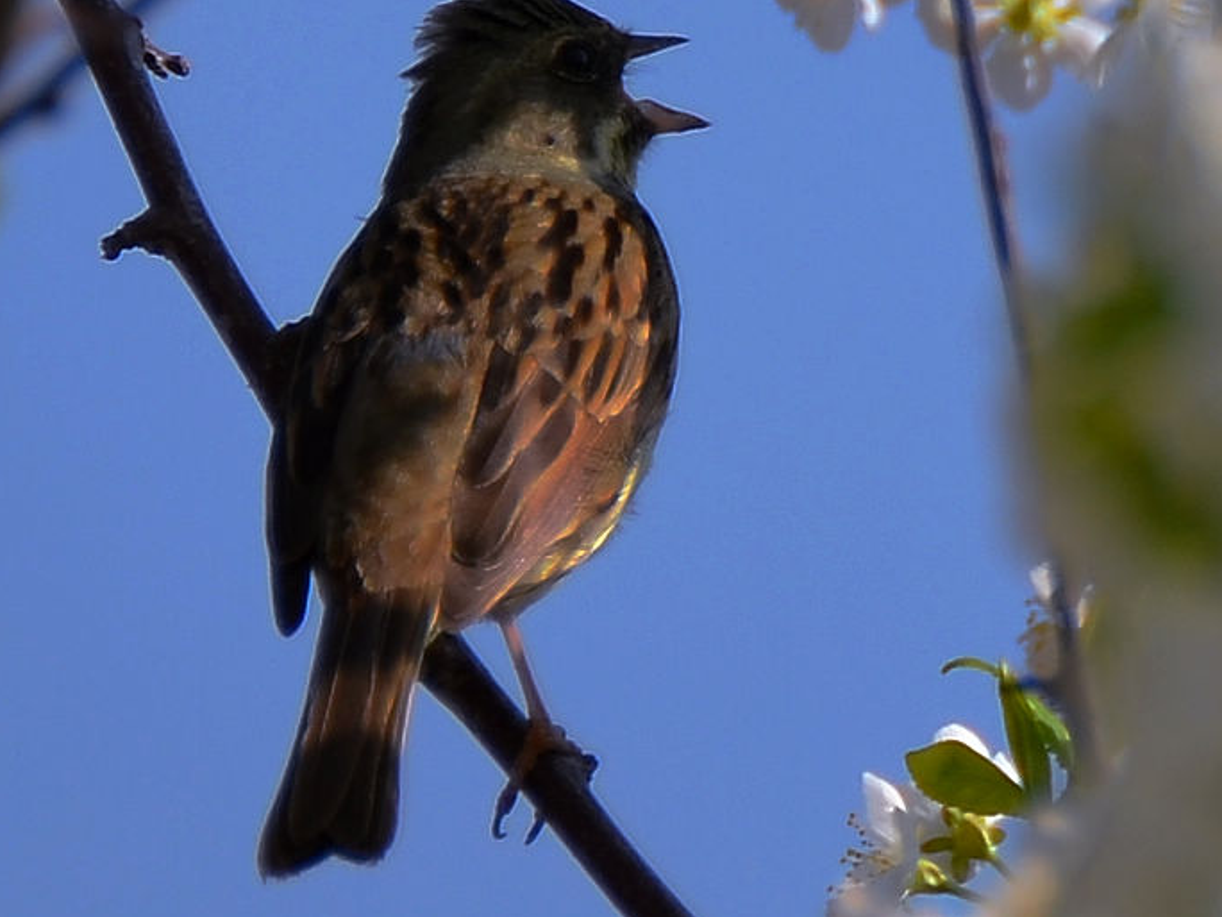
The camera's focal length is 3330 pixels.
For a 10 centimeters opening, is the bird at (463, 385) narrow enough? Yes.
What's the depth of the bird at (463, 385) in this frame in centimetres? About 53.2 centimeters.
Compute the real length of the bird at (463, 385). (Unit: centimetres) About 14.5 centimeters.
